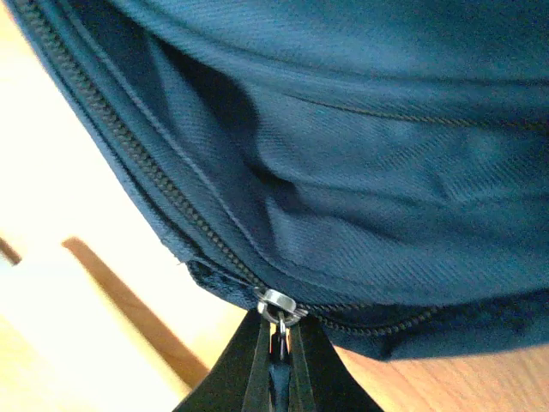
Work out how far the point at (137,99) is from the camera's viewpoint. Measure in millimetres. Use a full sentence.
The z-distance from the camera to the point at (137,99) is 109 millimetres.
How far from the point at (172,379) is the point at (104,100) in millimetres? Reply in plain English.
Straight-line distance, the point at (104,100) to the point at (172,379): 102 millimetres.
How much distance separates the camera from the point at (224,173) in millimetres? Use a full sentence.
The depth at the point at (224,173) is 112 millimetres.
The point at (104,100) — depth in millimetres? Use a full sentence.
From the lens, the point at (104,100) is about 110 millimetres away.
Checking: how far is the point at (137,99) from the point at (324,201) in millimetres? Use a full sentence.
Measured in 3D, the distance from the point at (137,99) to the point at (324,201) is 70 millimetres.
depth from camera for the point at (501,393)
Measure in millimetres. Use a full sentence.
From where the picture was taken, the point at (501,393) is about 126 millimetres away.
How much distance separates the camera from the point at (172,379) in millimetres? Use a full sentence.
Relative to the camera, the point at (172,379) sits at a depth of 124 millimetres.
